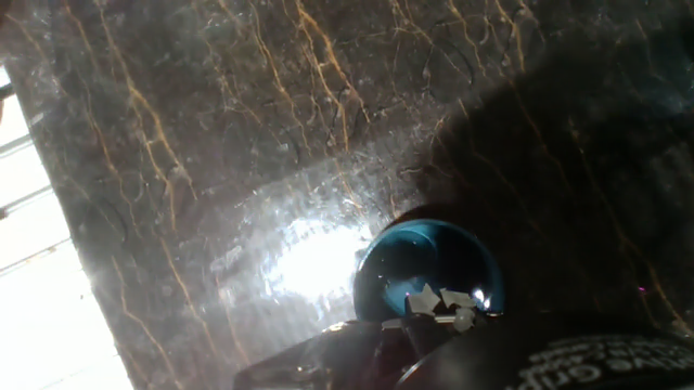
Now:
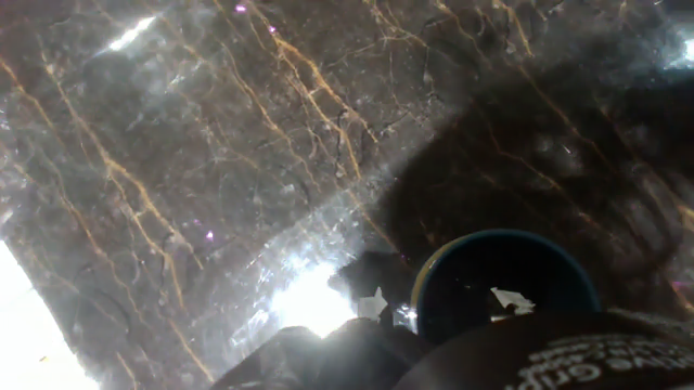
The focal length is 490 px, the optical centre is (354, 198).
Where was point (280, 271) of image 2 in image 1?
[261, 217]
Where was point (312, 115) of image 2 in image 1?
[317, 86]
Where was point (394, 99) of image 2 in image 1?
[392, 86]
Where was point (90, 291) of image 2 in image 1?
[98, 199]
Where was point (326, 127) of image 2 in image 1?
[328, 99]
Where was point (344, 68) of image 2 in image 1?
[354, 49]
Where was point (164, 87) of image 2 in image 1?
[192, 33]
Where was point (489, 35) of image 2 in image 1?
[490, 45]
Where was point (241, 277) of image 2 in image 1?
[227, 215]
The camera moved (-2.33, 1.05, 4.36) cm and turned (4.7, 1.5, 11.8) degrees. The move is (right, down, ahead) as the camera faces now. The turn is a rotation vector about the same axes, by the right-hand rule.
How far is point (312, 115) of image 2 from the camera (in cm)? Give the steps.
Match in image 1: (317, 86)
Lens distortion: small
Corrected for the turn = (317, 86) rotated by (-4.7, -1.5, -11.8) degrees = (287, 138)
Shift in x = 287 − 312 = -25 px
Pixels from centre = 287 − 354 = -67 px
Depth = (focal length × move right − pixels from centre × move ahead) / shift = (490 × (-2.33) − (-67) × 4.36) / (-25) = (-1141.7 − (-292.12)) / (-25) = -849.58 / (-25) = 34.0 cm
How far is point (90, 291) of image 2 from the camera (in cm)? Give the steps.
Match in image 1: (98, 199)
Lens distortion: small
Corrected for the turn = (98, 199) rotated by (-4.7, -1.5, -11.8) degrees = (89, 294)
Shift in y = 294 − 291 = 3 px, too small to triangulate
Depth ≈ 33.4 cm
